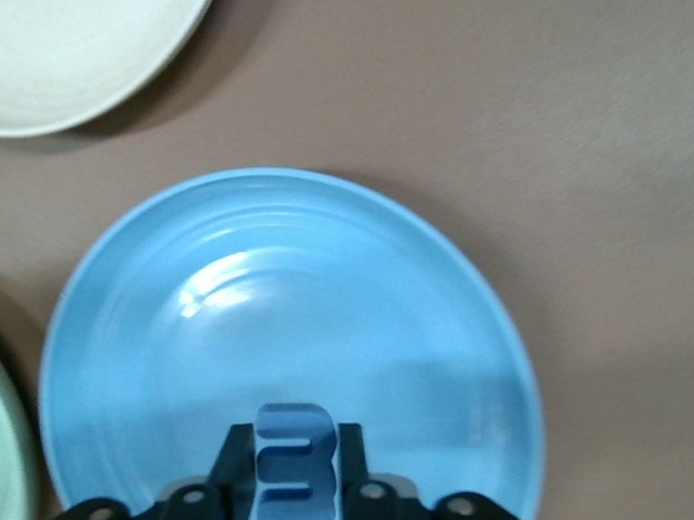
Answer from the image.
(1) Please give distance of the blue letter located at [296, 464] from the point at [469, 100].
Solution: about 145 mm
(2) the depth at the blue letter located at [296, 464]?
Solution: about 146 mm
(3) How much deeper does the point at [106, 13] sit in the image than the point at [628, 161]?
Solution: about 29 mm
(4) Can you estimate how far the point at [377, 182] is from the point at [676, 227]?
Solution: about 110 mm
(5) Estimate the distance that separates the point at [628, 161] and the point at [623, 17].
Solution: about 51 mm
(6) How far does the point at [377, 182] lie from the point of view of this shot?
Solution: about 207 mm
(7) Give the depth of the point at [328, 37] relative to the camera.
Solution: about 207 mm
